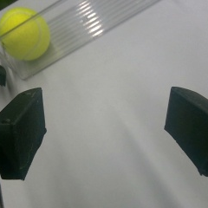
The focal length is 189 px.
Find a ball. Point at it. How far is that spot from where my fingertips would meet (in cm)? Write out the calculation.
Where the fingertips would meet: at (107, 114), depth ~ 11.2 cm
Ball: at (24, 33), depth ~ 22.5 cm
Ahead = object depth - fingertip depth = 22.5 - 11.2 = 11.3 cm
Right of the fingertips ~ -9.0 cm
Down from the fingertips ~ -9.1 cm
Total distance = sqrt(ahead**2 + right**2 + down**2) = sqrt(11.3**2 + (-9.0)**2 + (-9.1)**2) = 17.1 cm
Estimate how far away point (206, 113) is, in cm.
7.5
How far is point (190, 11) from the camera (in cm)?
24.5
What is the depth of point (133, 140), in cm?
18.7
